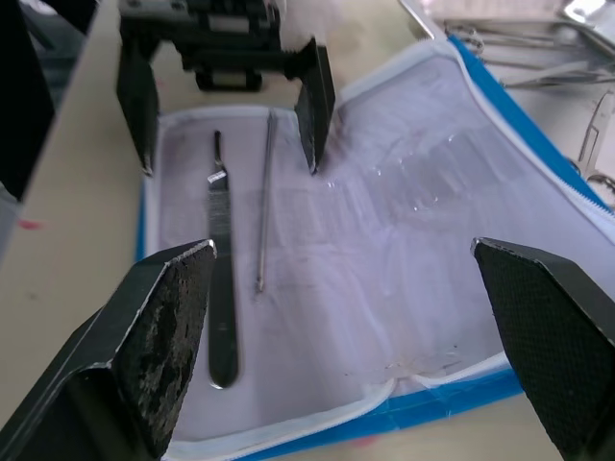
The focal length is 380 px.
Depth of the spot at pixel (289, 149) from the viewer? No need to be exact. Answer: Around 8 in.
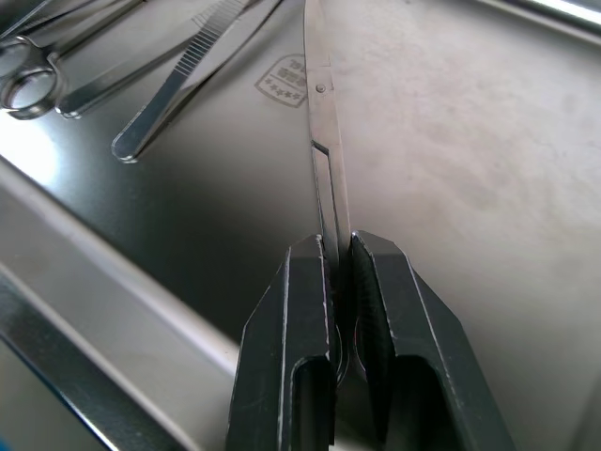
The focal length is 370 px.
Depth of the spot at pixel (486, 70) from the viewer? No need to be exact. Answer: Around 5 in.
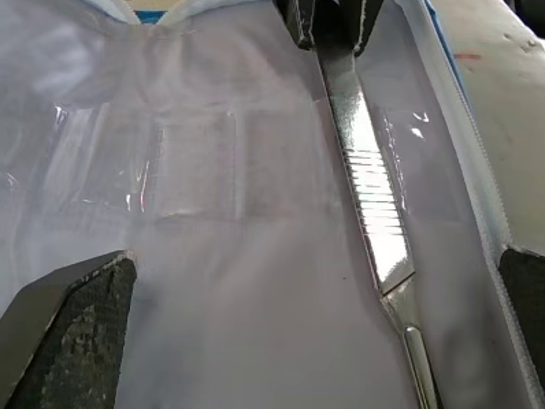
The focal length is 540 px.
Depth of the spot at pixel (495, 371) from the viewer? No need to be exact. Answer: Around 4 in.
